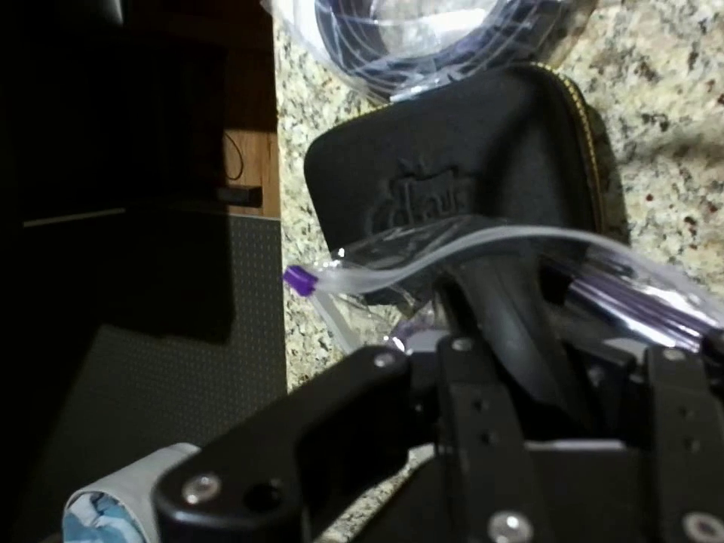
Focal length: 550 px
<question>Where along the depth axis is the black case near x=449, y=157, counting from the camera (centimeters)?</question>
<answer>24.6cm</answer>
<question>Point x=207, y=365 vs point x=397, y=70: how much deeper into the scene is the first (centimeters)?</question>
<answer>152.0cm</answer>
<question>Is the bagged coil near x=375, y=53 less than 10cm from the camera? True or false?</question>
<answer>false</answer>
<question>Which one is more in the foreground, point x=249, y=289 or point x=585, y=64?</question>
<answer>point x=585, y=64</answer>
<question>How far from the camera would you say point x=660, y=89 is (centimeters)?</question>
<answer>24.8cm</answer>
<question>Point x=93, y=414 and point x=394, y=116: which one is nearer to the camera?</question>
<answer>point x=394, y=116</answer>
